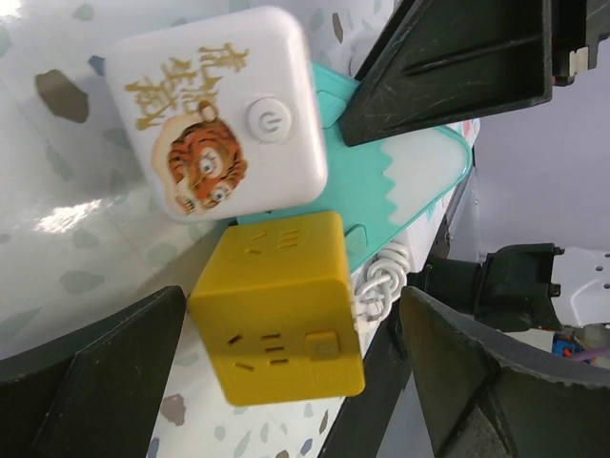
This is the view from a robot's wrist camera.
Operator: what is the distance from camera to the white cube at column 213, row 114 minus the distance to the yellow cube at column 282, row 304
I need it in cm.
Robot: -2.7 centimetres
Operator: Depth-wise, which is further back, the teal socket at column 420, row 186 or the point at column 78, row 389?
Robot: the teal socket at column 420, row 186
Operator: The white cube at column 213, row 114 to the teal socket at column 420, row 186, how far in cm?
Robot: 10.6 centimetres
